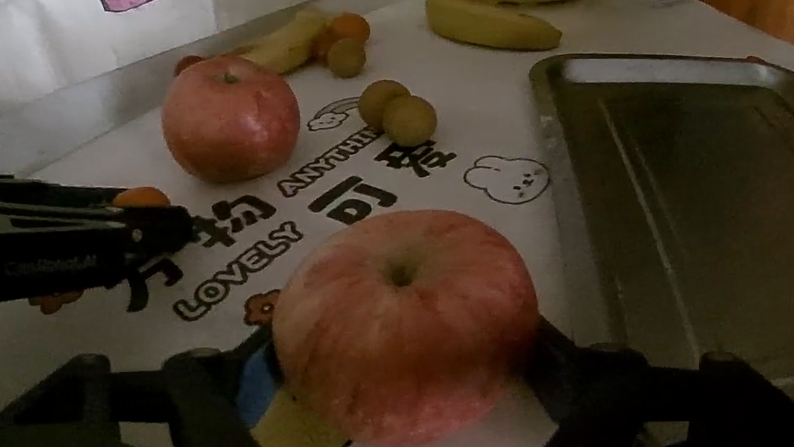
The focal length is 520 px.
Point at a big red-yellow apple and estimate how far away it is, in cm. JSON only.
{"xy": [407, 325], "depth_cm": 10.2}
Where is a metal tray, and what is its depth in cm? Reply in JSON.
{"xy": [743, 219], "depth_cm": 19.7}
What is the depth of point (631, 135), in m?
0.263
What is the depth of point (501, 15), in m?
0.368
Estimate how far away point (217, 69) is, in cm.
24.2
